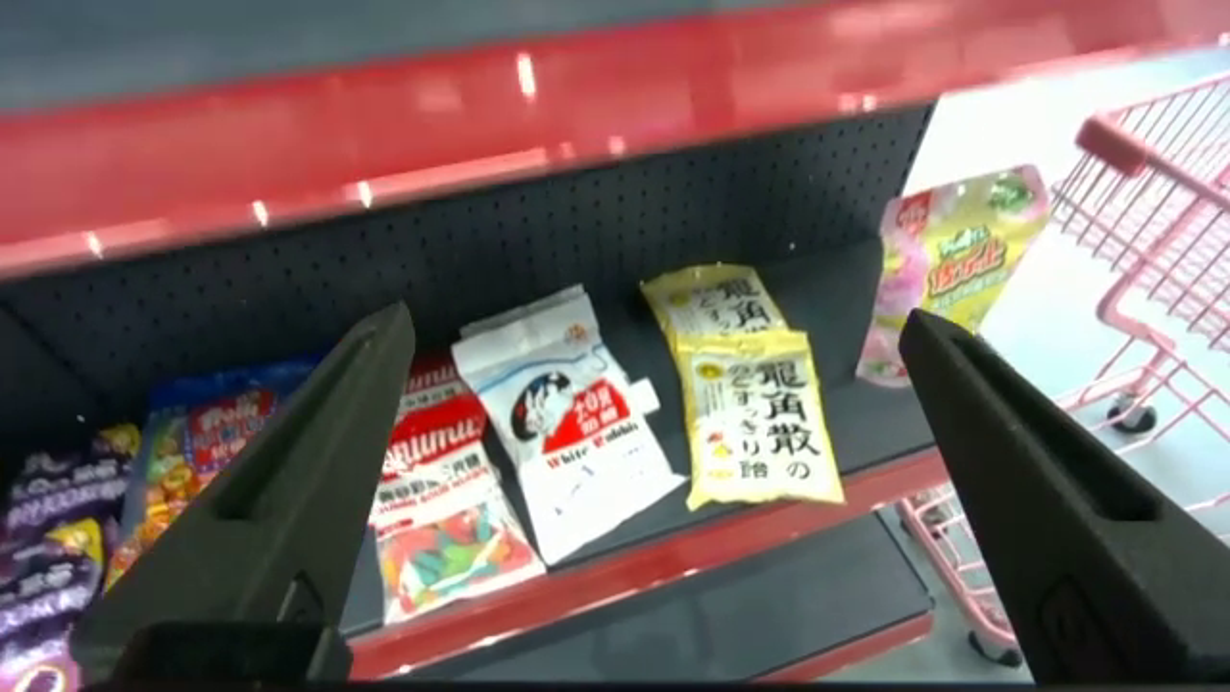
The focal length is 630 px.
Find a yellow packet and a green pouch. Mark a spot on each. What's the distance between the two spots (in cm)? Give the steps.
Yellow packet: at (758, 416), depth ≈ 56.3 cm
Green pouch: at (961, 260), depth ≈ 53.6 cm
Difference across the image ≈ 21.7 cm
Depth difference = 56.3 - 53.6 = 2.7 cm
Total distance = sqrt(difference across the image^2 + depth difference^2) = sqrt(21.7^2 + 2.7^2) = 21.9 cm
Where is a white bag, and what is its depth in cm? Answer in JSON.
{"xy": [567, 423], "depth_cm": 54.2}
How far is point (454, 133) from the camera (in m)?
0.20
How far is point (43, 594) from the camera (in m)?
0.48
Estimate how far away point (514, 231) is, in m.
0.60
